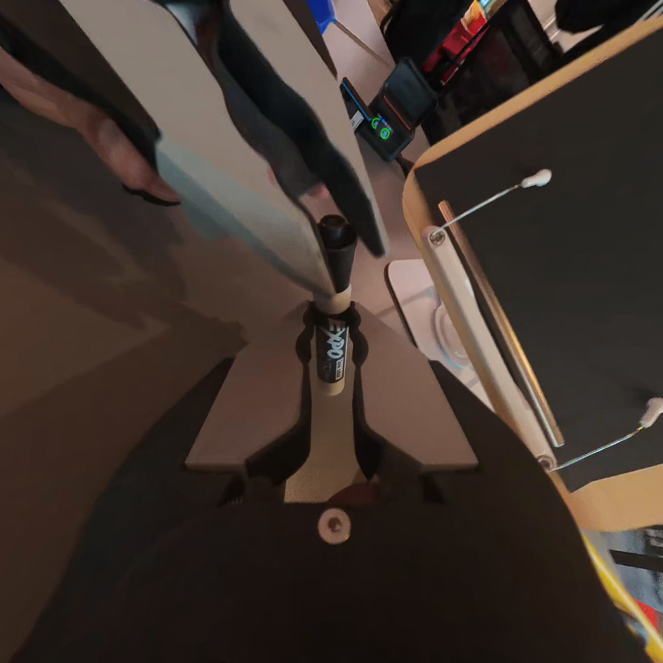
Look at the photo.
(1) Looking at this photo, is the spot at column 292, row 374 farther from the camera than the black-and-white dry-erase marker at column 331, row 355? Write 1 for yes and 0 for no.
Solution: 0
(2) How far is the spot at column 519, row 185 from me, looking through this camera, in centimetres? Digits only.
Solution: 21.0
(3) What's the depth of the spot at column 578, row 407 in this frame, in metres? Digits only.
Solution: 0.220
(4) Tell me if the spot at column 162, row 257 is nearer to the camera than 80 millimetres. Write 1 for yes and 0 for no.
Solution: 0
